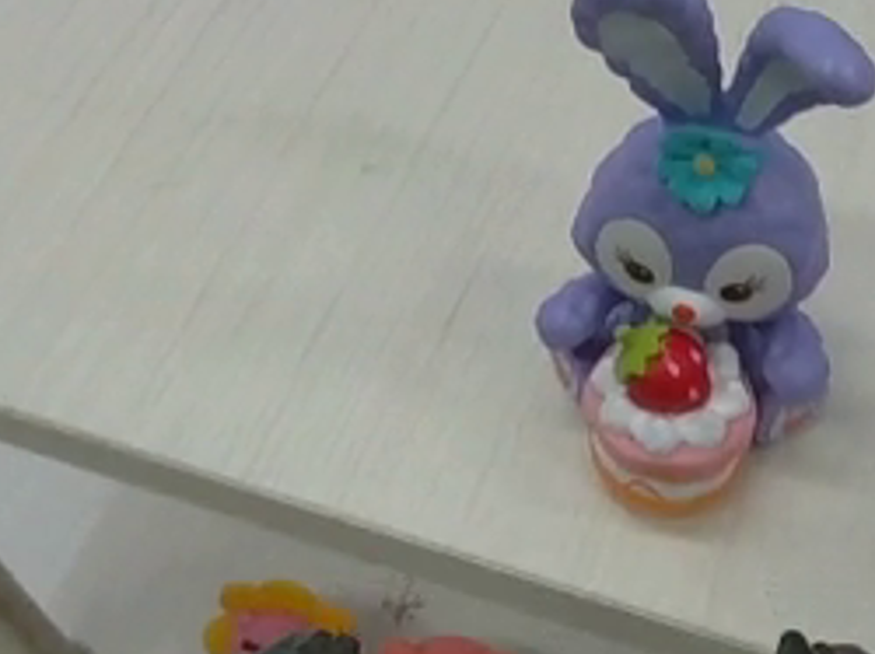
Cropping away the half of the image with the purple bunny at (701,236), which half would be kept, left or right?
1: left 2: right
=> 1
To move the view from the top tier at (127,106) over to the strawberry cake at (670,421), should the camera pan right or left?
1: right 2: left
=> 1
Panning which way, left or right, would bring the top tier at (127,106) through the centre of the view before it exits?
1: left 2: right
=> 1
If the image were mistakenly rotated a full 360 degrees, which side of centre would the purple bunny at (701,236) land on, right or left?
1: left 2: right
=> 2
